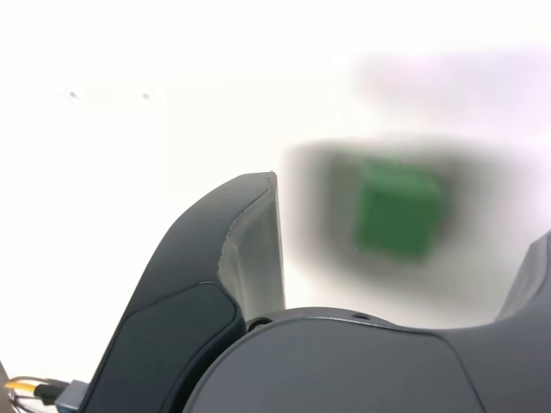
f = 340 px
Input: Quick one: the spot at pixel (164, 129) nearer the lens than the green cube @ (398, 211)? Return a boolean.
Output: False
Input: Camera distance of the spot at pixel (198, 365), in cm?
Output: Roughly 6.0 centimeters.
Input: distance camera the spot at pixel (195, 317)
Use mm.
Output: Roughly 67 millimeters.
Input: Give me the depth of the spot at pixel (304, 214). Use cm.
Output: Roughly 23.3 centimeters.
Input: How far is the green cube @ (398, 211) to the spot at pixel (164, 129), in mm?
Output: Roughly 160 millimeters.
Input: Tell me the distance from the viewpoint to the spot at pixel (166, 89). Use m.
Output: Roughly 0.218 meters.
